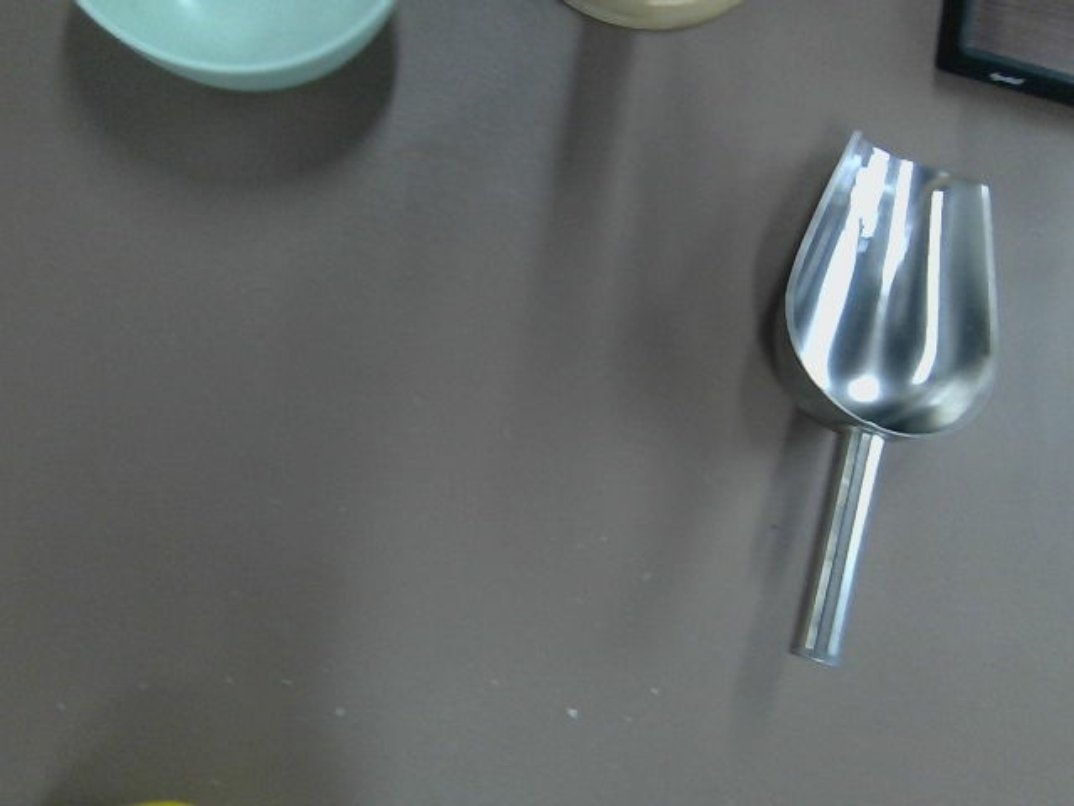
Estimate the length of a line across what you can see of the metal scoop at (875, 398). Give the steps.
Actual span ≈ 7.7 cm
Edge pixels: (796, 398), (984, 398)
Span in pixels = 984 − 796 = 188 px
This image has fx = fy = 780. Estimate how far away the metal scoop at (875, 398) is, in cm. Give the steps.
Distance from the camera = focal length × actual span ÷ span in pixels = 780 × 7.7 ÷ 188 = 31.9 cm
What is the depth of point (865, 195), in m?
0.34
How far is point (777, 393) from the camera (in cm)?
35.3
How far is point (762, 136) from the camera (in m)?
0.36
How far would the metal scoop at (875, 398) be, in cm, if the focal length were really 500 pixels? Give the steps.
Distance from the camera = focal length × actual span ÷ span in pixels = 500 × 7.7 ÷ 188 = 20.5 cm
